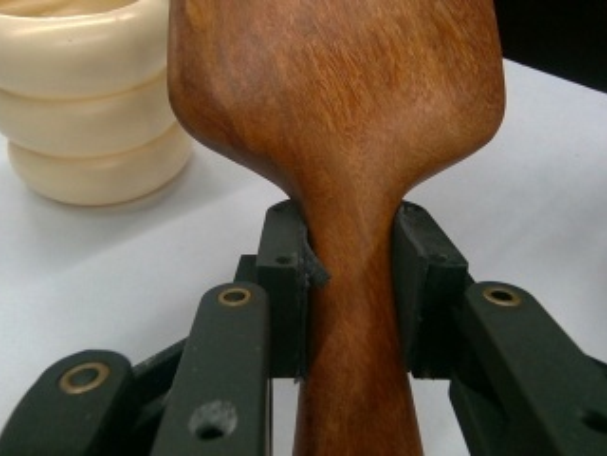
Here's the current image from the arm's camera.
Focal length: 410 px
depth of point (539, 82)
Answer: approx. 15.4in
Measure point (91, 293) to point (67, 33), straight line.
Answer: approx. 4.5in
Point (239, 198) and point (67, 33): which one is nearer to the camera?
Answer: point (67, 33)
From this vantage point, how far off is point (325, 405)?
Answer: approx. 3.0in
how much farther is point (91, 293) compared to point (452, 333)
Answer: approx. 4.7in
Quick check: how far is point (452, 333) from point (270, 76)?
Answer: approx. 2.3in
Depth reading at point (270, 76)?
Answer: approx. 3.2in
